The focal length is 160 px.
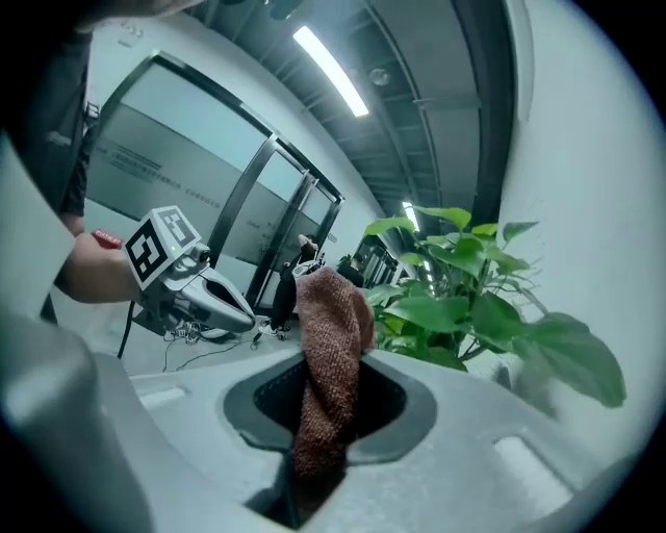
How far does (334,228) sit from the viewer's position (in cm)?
306.6

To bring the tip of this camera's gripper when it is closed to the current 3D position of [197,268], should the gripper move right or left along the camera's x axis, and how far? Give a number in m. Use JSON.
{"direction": "left", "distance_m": 0.179}

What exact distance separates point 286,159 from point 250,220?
105.6 cm

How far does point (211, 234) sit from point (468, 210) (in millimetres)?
3735

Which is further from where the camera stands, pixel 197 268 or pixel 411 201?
pixel 411 201

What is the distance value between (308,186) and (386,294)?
2620mm

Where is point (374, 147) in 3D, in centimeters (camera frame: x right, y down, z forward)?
(65.8, -200.7, 220.9)

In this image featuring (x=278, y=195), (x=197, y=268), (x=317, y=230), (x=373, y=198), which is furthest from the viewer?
(x=373, y=198)

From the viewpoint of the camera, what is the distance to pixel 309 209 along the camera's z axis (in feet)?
8.595

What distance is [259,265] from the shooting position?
89.81 inches

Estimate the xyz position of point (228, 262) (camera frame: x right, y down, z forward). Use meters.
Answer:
(-1.467, -0.064, 1.933)

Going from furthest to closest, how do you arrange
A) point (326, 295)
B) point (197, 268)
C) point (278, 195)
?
point (278, 195), point (197, 268), point (326, 295)

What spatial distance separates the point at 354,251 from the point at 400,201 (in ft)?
5.197

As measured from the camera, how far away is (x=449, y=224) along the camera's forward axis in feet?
8.415

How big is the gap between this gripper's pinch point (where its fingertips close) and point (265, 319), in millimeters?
2810

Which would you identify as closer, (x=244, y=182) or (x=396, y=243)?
(x=244, y=182)

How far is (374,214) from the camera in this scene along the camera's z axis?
12.548 feet

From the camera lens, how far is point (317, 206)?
271.0cm

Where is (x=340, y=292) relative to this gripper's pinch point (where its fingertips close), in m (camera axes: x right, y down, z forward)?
(0.011, -0.038, -0.012)

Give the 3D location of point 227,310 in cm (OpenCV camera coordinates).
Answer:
(-13.7, 5.5, 17.4)

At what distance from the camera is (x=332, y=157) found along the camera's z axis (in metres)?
2.489

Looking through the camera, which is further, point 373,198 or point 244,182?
point 373,198

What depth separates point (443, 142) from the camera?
1.240 m

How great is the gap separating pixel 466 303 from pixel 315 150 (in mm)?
2877

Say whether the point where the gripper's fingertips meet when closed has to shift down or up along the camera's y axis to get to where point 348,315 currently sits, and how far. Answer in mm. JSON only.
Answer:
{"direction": "up", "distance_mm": 26}

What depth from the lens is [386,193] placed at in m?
3.246

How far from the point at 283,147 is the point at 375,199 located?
2491 millimetres
